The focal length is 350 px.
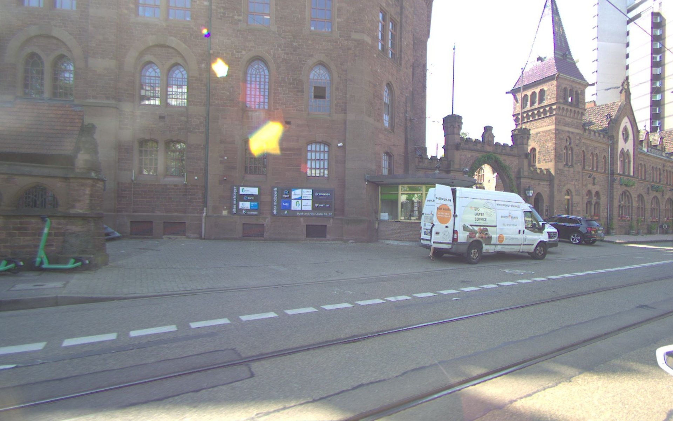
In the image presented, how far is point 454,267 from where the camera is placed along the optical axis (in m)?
10.4

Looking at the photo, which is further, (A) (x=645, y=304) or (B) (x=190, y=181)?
(B) (x=190, y=181)

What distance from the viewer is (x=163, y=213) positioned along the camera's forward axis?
52.5 ft

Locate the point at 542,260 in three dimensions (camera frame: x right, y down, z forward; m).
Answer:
(7.44, 1.68, 12.63)

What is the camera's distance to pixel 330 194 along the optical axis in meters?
16.9

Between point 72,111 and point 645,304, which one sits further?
point 72,111

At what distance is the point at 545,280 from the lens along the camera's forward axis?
8.42 meters

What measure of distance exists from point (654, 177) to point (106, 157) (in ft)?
164

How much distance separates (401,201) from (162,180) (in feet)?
40.3

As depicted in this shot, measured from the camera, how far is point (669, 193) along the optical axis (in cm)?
3967

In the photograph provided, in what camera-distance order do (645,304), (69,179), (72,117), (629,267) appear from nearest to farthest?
(645,304)
(69,179)
(629,267)
(72,117)

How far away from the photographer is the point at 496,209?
1268 cm

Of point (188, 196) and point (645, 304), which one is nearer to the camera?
point (645, 304)

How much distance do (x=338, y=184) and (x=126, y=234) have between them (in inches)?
395

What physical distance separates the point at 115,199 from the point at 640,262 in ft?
69.8

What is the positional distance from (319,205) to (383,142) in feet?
16.4

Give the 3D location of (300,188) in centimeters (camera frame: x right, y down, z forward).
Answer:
(-187, -111, 1662)

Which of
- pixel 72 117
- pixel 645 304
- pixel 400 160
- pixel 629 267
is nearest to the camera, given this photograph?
pixel 645 304

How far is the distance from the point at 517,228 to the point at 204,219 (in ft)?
43.9

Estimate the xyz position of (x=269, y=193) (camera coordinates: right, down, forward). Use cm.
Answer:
(-334, -90, 1649)

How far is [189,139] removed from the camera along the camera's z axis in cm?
1618

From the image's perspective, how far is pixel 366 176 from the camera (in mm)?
16771

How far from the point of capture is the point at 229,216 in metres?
16.2
